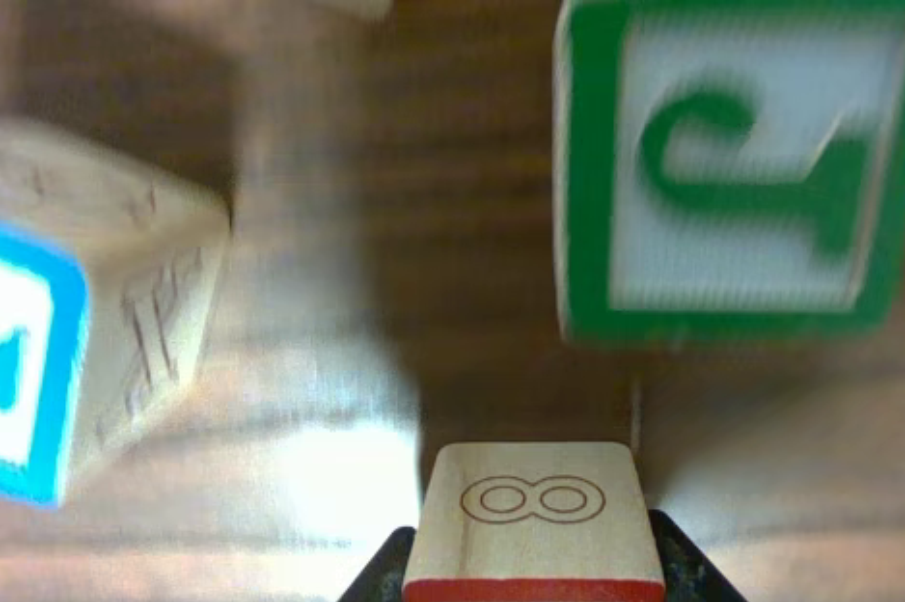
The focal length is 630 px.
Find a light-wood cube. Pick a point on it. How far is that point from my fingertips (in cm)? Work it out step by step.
Where the fingertips would meet: pixel (513, 574), depth ≈ 9.5 cm
Light-wood cube: pixel (535, 589), depth ≈ 7.3 cm
Ahead = object depth − fingertip depth = 7.3 − 9.5 = -2.2 cm
Right of the fingertips ≈ 0.3 cm
Down from the fingertips ≈ -0.6 cm
Total distance = √(ahead² + right² + down²) = √((-2.2)² + 0.3² + (-0.6)²) = 2.3 cm
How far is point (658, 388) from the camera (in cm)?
9.3
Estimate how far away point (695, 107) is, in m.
0.050
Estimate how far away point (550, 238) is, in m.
0.085
